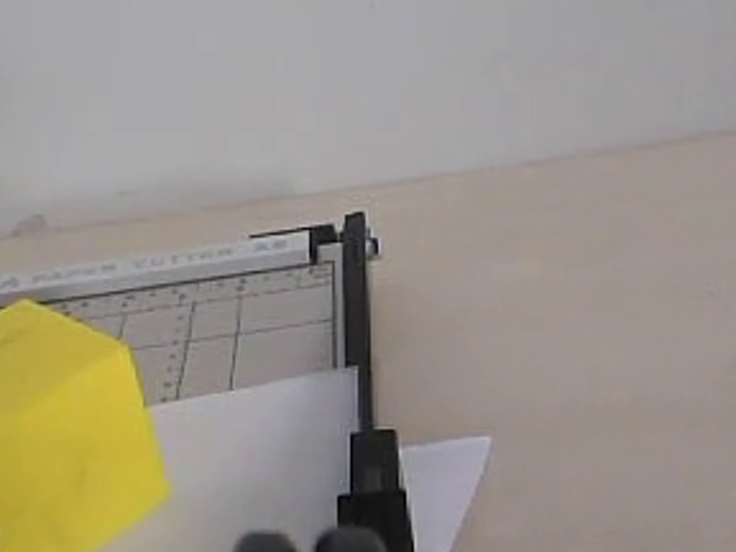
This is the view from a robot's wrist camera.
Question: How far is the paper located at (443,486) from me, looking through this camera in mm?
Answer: 462

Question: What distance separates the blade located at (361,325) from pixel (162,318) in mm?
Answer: 93

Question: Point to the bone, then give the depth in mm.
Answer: Not in view.

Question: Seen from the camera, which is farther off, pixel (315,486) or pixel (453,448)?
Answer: pixel (453,448)

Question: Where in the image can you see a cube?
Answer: (24,448)

